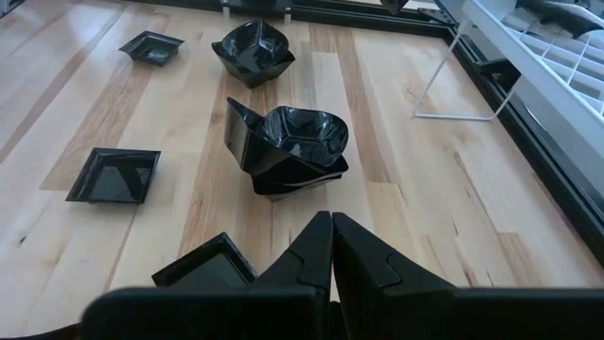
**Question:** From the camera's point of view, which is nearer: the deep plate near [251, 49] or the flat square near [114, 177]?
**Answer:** flat square

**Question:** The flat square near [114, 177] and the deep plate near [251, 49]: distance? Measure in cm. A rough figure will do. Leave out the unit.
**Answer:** 24

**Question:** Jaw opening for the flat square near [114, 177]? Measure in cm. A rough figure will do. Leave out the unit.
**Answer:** 6

